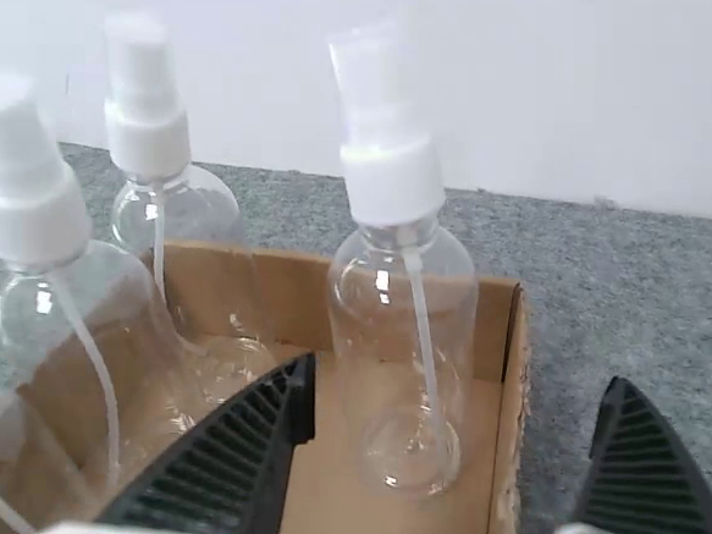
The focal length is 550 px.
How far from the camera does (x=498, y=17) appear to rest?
0.355 m

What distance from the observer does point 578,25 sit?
344mm

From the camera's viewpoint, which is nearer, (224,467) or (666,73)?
(224,467)

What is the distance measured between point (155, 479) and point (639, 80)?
14.68 inches

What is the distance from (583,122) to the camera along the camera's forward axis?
0.377 metres

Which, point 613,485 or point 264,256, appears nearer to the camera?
point 613,485

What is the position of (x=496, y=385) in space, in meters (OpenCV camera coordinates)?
(0.071, 0.060, 0.278)

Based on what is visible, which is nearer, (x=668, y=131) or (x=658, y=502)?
(x=658, y=502)

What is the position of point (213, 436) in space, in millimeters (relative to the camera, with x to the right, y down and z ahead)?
(-25, 30, 99)

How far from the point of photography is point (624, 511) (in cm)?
8.1

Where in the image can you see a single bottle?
[399, 320]

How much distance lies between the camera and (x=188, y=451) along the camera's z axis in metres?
0.093

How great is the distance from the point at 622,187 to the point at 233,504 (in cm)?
39.0

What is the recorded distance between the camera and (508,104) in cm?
38.6

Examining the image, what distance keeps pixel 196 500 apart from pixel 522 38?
35.5 cm

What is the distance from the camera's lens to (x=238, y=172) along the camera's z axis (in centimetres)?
49.1

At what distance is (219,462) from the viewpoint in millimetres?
93

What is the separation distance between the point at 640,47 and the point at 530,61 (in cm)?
6.6
